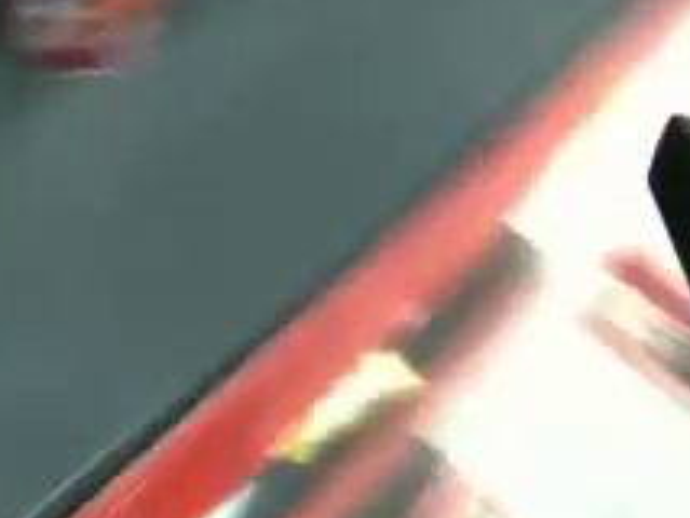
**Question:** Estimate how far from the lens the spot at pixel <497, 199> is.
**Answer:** 45.4 centimeters

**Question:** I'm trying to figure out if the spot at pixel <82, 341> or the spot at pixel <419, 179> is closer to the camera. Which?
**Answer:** the spot at pixel <82, 341>

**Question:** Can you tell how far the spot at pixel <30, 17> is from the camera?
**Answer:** 41.0 centimeters

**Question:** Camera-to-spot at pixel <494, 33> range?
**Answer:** 49.4 centimeters

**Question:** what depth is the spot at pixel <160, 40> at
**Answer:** 45.2 centimeters

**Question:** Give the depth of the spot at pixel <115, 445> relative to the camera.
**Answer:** 34.0 centimeters

